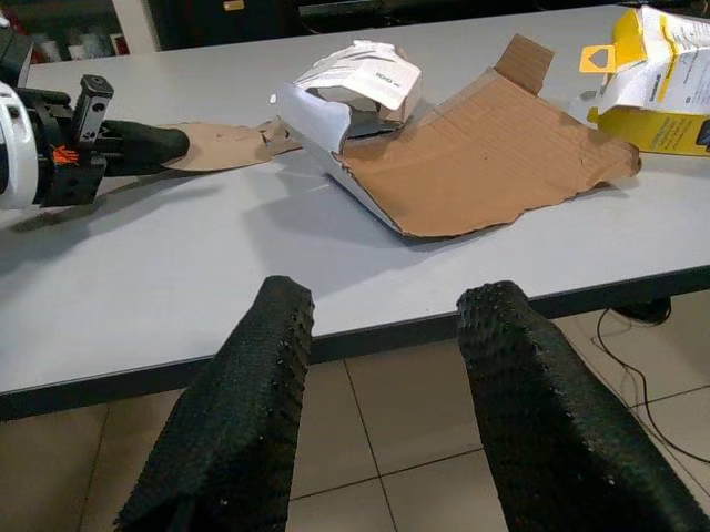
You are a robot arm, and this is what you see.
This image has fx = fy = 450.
### Is the spot at pixel x=543, y=119 further back in the scene than the spot at pixel x=90, y=457? True or false?
False.

### How far away does the spot at pixel x=508, y=325 sit from the point where this was shot? Tell me briefly.
Approximately 7.9 cm.

### From this vantage point, how far off is the spot at pixel x=408, y=139? Tell me briefly.
33.1 cm, roughly.

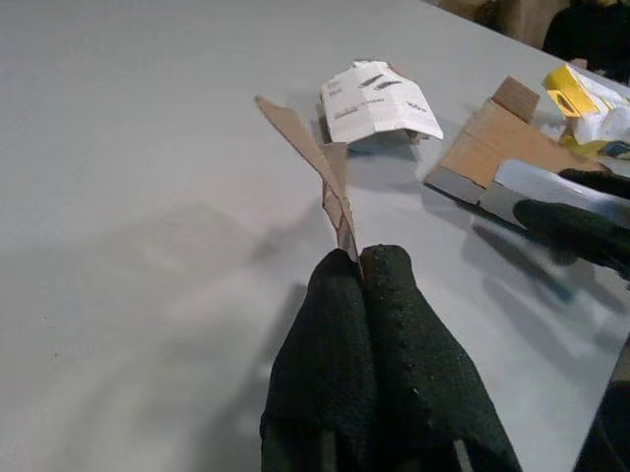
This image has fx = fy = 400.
### Is the spot at pixel x=337, y=304 further back in the scene than the spot at pixel x=541, y=393? True or false?
False.

### How far away does the spot at pixel x=554, y=433 sit from the point where this was shot? Tell me briefly.
Approximately 22.0 cm.

### From this vantage point, how far off is the spot at pixel x=421, y=110? Tell me briefly.
35.2 cm, roughly.

